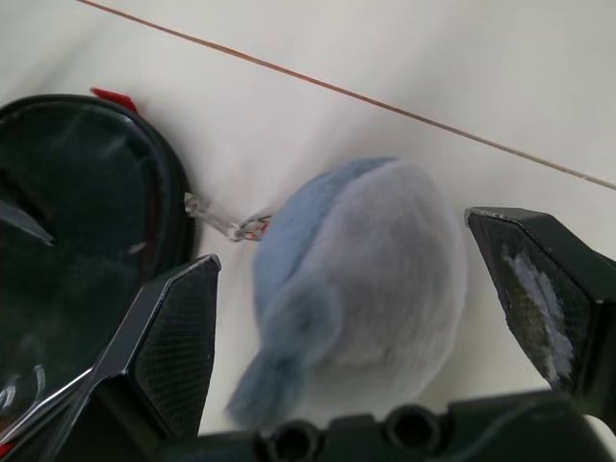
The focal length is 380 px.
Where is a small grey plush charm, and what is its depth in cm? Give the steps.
Location: (360, 260)
Edges: (254, 281), (459, 317)
Size in the image = √((459 - 254)² + (317 - 281)²) = 208 px
Real size ≈ 6.0 cm
Depth = focal length · real size / size in the image = 380 · 6.0 / 208 = 11.0 cm
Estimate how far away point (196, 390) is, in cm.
7.8
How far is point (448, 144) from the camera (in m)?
0.19
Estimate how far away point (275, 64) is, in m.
0.21
